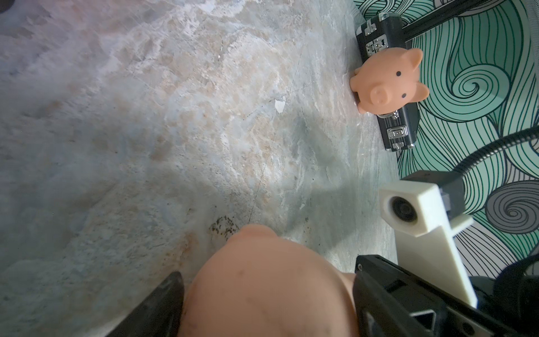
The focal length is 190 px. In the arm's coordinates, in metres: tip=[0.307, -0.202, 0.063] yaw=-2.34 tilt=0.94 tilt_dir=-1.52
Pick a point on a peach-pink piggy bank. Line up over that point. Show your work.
Peach-pink piggy bank: at (386, 84)
Spot straight below the gripper: (211, 256)
Gap right in the image ≈ 0.291 m
Gap up in the image ≈ 0.229 m
Image right, in the arm's axes = (cos(yaw), sin(yaw)) = (cos(-2.34), sin(-2.34)) = (-0.696, -0.718)
Image up, in the arm's axes = (-sin(yaw), cos(yaw)) = (0.718, -0.696)
Move = gap right × image right + gap up × image up = 0.291 × (-0.696, -0.718) + 0.229 × (0.718, -0.696) = (-0.038, -0.368) m
New position = tip + move = (0.307, -0.202) + (-0.038, -0.368) = (0.269, -0.570) m
Length of the move = √((-0.038)² + (-0.368)²) = 0.370 m
Lined up already (within 0.02 m)? 0.370 ≥ 0.02, so no
